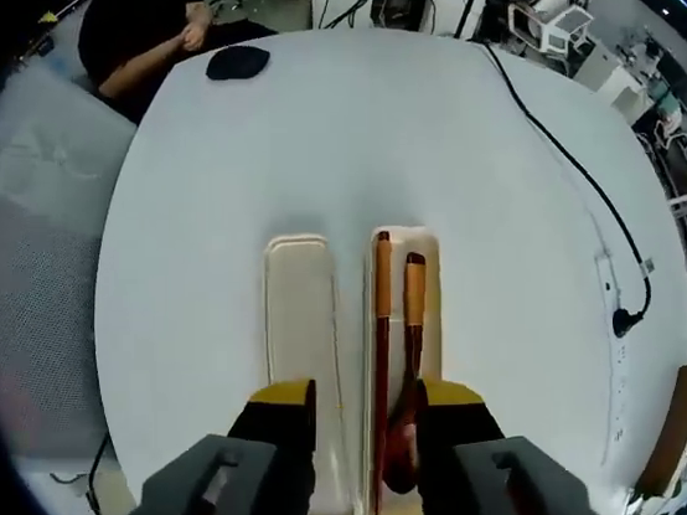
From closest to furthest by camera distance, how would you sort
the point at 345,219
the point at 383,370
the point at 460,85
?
the point at 383,370
the point at 345,219
the point at 460,85

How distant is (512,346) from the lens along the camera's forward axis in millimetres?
182

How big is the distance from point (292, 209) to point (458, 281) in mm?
150

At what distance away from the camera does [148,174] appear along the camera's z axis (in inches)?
9.15

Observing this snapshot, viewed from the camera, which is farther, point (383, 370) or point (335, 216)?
point (335, 216)

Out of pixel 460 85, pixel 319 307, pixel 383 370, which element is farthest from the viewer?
pixel 460 85

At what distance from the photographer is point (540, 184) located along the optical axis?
23.5 cm

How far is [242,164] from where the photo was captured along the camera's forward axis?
9.11 inches

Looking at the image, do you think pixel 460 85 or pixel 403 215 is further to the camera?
pixel 460 85

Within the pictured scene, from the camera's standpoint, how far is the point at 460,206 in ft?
0.723

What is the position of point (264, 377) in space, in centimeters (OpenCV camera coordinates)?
(-6.0, 8.9, 17.4)

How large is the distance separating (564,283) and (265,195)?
308 mm

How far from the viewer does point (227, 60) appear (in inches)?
10.19

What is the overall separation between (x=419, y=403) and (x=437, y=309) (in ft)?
0.312

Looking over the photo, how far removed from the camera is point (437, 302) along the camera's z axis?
6.70 inches

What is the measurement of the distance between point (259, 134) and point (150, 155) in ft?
0.497

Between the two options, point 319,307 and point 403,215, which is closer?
point 319,307

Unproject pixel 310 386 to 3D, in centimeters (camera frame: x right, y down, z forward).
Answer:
(-1.4, 5.2, 9.7)

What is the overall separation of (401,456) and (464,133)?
316 millimetres

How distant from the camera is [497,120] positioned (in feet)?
0.863

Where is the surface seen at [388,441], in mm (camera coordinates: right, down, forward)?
(29, 127, 147)

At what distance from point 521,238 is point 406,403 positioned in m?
0.186

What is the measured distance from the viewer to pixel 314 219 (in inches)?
8.41
